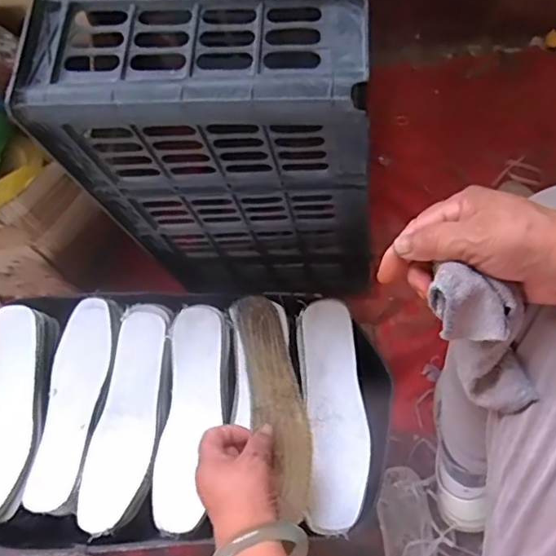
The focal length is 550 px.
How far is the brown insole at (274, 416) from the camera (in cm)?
53.9
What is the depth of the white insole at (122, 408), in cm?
59.9
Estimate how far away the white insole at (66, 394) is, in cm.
61.0
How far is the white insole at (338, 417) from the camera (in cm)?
58.8
